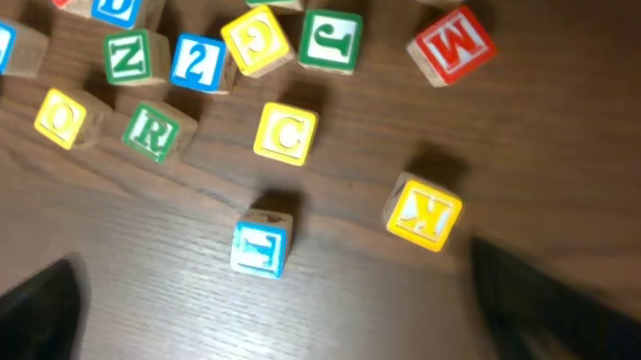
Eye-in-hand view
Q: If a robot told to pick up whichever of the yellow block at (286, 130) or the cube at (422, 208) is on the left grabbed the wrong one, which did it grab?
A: The cube
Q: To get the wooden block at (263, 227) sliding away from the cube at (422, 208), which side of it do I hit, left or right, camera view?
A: Right
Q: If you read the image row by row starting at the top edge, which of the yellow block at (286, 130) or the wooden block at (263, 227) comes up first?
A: The yellow block
